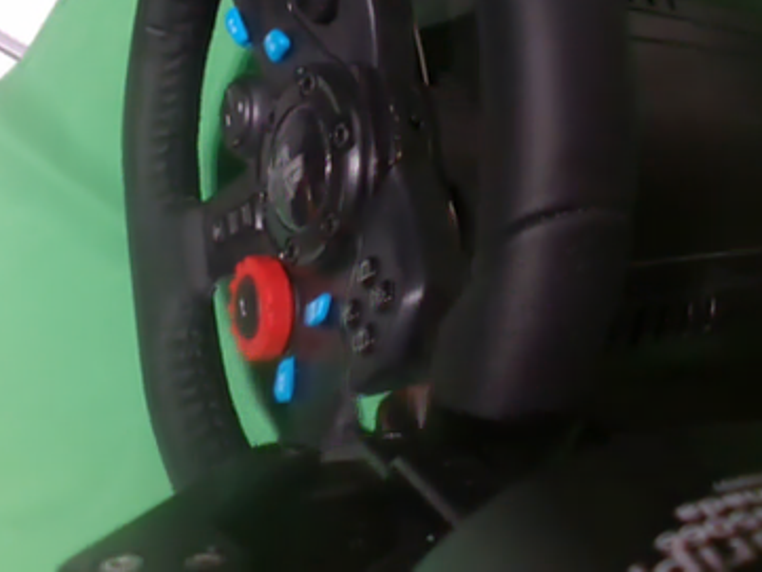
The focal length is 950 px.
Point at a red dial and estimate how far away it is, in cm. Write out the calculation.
Location: (262, 309)
Endpoints: (261, 256), (261, 359)
Apparent span = 359 - 256 = 103 px
Actual span ≈ 3.5 cm
Depth = focal length * actual span / apparent span = 950 * 3.5 / 103 = 32.3 cm
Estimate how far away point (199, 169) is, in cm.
41.0
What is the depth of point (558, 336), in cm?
19.2
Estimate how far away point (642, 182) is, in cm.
31.4
